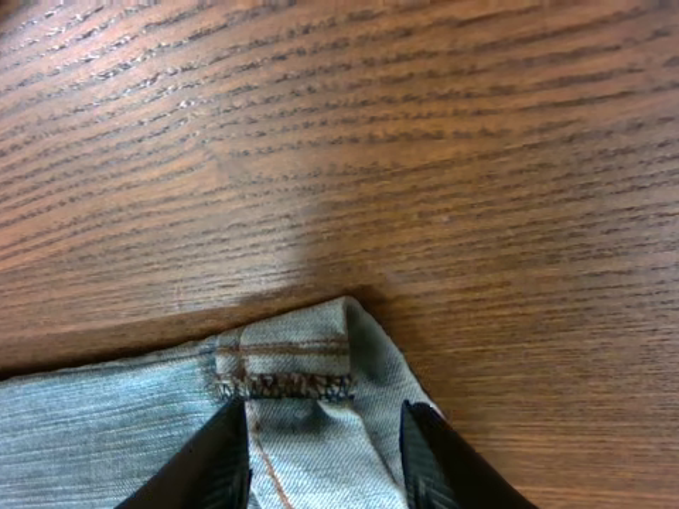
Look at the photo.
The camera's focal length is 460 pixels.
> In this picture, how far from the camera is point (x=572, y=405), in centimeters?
Maybe 10.2 centimeters.
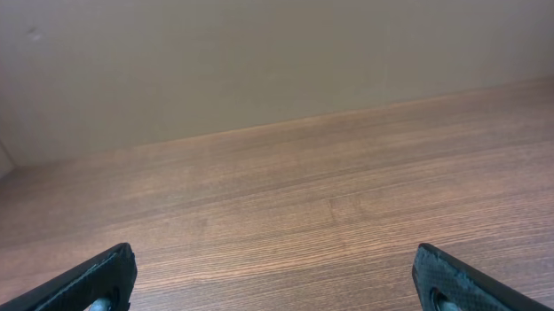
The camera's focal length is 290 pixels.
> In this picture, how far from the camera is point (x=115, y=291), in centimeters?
Maybe 8.4 centimeters.
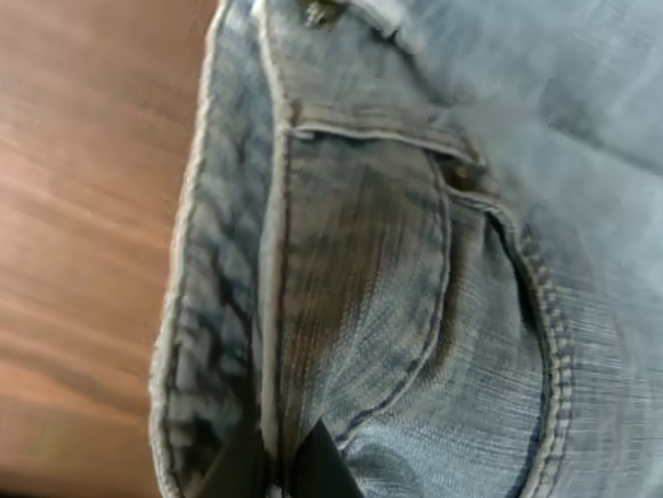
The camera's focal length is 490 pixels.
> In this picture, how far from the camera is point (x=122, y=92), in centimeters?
Maybe 19.3 centimeters.
